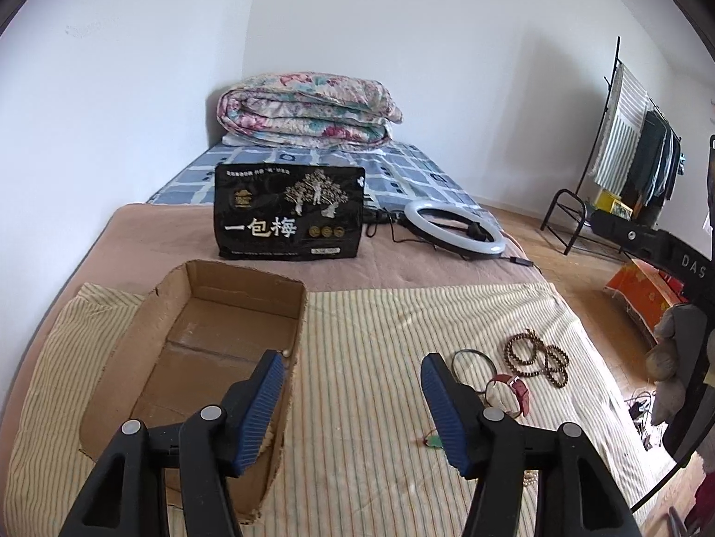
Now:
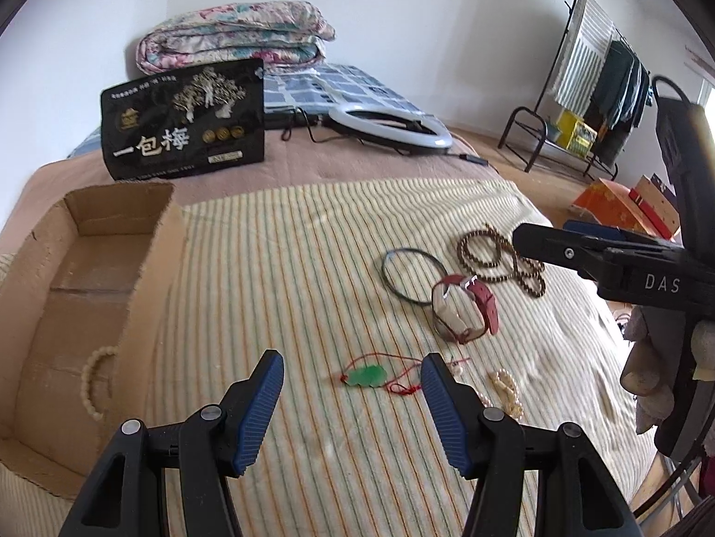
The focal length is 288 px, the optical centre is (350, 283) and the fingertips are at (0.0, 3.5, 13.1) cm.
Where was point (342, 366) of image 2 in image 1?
[424, 433]
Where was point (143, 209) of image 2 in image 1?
[267, 294]
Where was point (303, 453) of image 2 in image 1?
[395, 489]
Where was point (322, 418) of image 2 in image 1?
[409, 467]
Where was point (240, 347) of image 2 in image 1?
[354, 417]
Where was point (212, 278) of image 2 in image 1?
[329, 361]
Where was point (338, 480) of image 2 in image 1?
[417, 508]
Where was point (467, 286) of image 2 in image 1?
[511, 384]
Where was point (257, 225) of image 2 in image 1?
[360, 321]
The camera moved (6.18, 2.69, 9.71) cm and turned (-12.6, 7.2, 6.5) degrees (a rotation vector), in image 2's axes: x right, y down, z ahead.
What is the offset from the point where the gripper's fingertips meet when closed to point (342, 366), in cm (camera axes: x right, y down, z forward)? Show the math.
Same point in image 1: (424, 433)
Lens distortion: too large to triangulate
Depth by eye ≈ 20.2 cm
Right of the camera ≈ -0.5 cm
Down from the camera ≈ 6.0 cm
Offset = (right, down, depth) − fingertips = (-0.5, 6.0, 20.2) − (0.0, 3.5, 13.1) = (-0.5, 2.5, 7.1) cm
Between the fingers? no
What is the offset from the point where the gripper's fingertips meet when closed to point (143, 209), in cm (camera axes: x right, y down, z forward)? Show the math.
Same point in image 1: (267, 294)
Lens distortion: too large to triangulate
Depth by eye ≈ 22.4 cm
Right of the camera ≈ -20.6 cm
Down from the camera ≈ -7.3 cm
Offset = (right, down, depth) − fingertips = (-20.6, -7.3, 22.4) − (0.0, 3.5, 13.1) = (-20.6, -10.8, 9.3) cm
Between the fingers? no
